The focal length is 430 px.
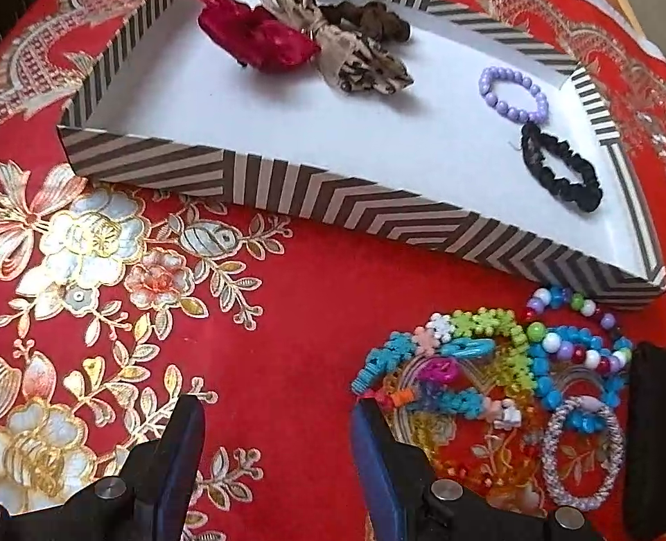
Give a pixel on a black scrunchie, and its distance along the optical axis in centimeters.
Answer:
(562, 167), 27.0 centimeters

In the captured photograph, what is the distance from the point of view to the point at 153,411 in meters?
0.145

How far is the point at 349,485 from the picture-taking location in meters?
0.149

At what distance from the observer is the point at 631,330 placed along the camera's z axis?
0.223m

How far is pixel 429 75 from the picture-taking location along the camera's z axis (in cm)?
27.8

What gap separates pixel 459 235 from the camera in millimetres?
186

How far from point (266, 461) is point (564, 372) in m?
0.155

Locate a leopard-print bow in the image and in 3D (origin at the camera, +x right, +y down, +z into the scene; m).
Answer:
(350, 57), at (0.014, -0.128, 0.234)

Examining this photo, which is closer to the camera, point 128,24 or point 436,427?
point 436,427

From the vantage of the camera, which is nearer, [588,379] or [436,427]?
[436,427]

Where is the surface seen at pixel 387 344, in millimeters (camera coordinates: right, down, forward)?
(23, 30, 175)

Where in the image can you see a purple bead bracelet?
[513,94]

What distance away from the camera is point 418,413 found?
169mm

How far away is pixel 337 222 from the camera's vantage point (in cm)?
19.2

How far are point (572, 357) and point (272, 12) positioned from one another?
273mm

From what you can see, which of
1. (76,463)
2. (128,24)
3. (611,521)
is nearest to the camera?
(76,463)

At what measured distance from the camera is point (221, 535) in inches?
5.12

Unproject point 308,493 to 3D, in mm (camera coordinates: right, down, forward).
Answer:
(-8, 83, 145)

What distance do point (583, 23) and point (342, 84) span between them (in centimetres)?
39.7

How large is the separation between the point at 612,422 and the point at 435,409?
0.103m

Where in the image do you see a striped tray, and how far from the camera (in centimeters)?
(281, 188), 17.4 centimeters

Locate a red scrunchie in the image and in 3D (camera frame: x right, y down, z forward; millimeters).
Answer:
[260, 34], at (-39, -145, 229)

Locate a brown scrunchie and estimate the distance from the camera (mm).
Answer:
(370, 21), 263 mm
